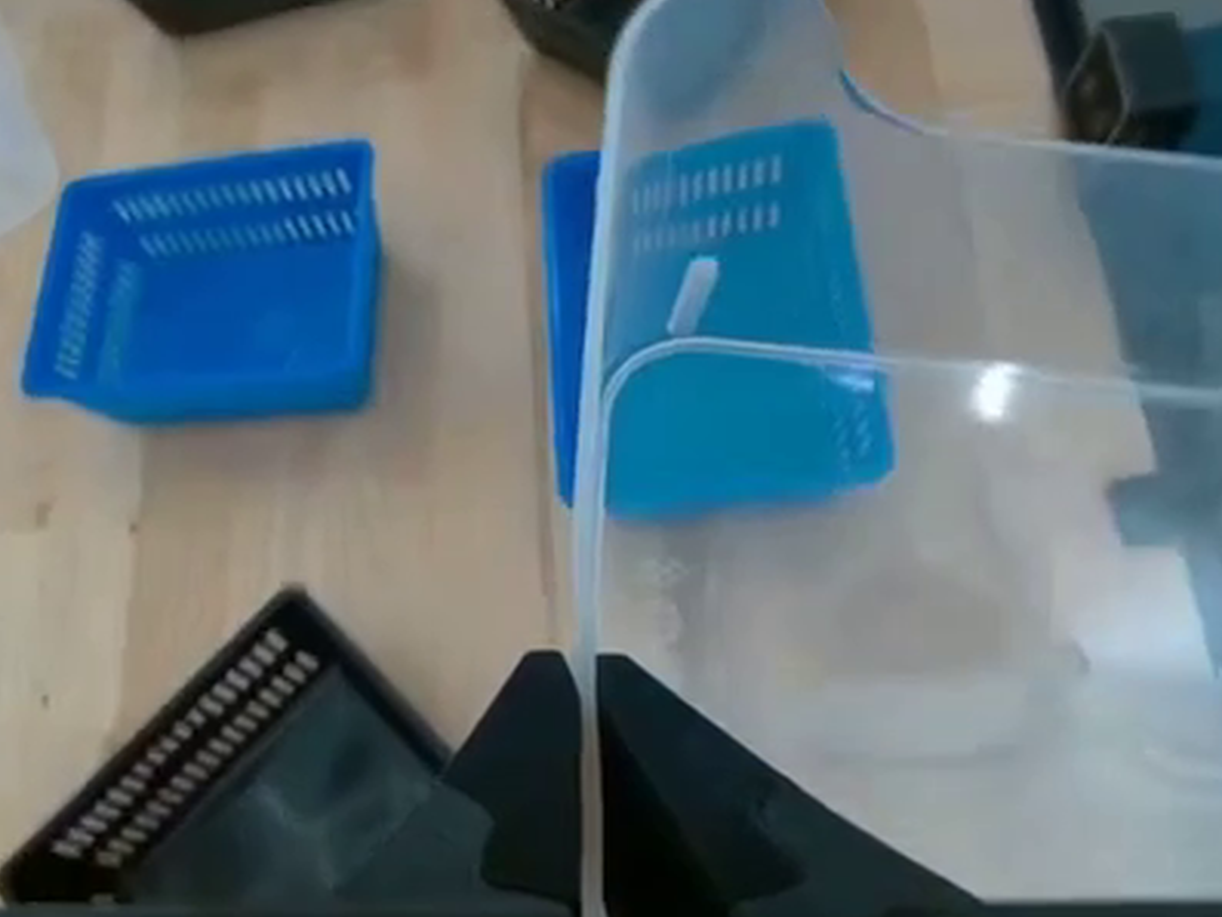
the blue basket at pixel [210, 272], width
In millimeters, please. Roughly is fine. Just the number. -> 156
What distance separates the blue basket at pixel [210, 272] from the camera (millimeters)? Roughly is fine. Just the number. -> 492
